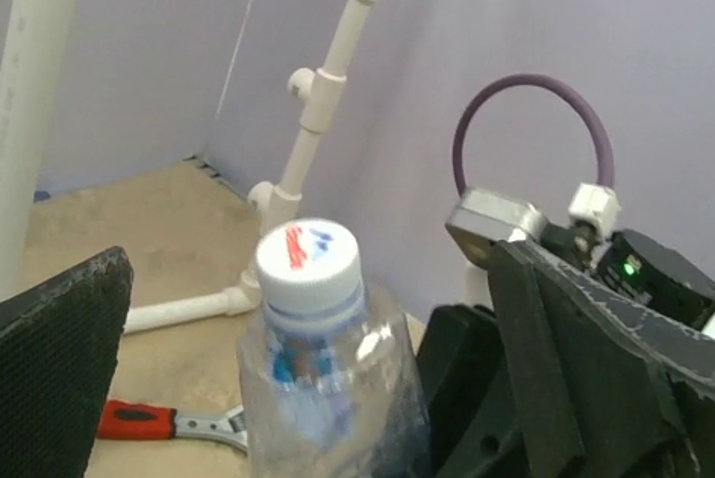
Tell me how far into the scene the white cap sits, measured from the camera.
1. 41.8 centimeters
2. 19.0 centimeters
3. 91.6 centimeters
4. 200.8 centimeters
2
Find the true width of the white cap.
1. 2.9 centimeters
2. 4.8 centimeters
1
